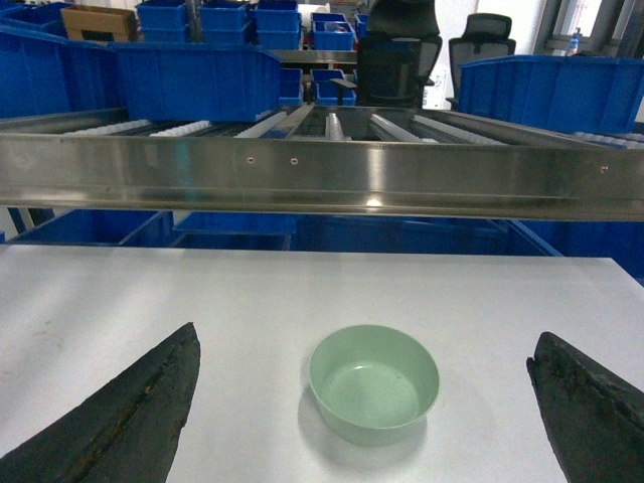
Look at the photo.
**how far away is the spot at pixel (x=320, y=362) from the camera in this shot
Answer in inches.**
15.4 in.

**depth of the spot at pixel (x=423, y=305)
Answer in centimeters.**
52.1 cm.

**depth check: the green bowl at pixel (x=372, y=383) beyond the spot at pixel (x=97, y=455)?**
Yes.

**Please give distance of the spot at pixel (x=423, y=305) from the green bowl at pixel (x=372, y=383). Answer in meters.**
0.151 m.

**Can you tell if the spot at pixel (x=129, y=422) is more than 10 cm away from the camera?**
No.

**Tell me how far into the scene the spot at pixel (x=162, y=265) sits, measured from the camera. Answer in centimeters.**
58.4 cm.

